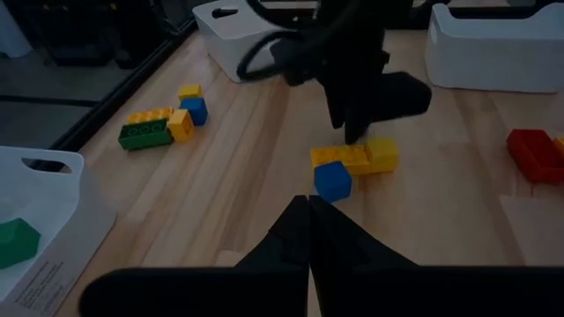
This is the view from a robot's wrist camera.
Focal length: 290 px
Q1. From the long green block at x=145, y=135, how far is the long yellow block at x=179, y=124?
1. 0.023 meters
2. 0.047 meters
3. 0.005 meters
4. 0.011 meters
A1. 2

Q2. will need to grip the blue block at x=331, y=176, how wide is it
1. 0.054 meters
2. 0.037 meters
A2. 2

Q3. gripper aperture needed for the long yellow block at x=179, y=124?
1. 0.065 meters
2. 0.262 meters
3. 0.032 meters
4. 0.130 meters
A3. 3

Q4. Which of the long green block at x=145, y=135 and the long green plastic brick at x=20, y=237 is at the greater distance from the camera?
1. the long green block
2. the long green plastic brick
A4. 1

